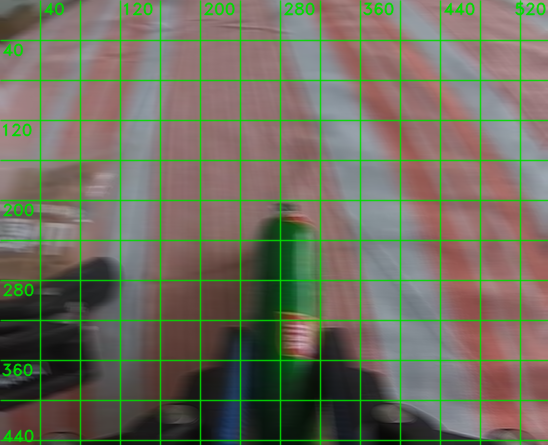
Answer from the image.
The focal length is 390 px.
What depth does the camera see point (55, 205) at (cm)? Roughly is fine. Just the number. 17
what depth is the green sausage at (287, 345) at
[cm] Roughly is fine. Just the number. 10
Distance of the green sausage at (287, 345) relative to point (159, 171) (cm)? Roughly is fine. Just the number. 13
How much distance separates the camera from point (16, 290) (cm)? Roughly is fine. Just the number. 14
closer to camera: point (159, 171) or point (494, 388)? point (494, 388)
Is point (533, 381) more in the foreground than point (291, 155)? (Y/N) Y
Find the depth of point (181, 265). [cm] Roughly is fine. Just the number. 16
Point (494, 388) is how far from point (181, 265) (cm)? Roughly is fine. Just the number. 13
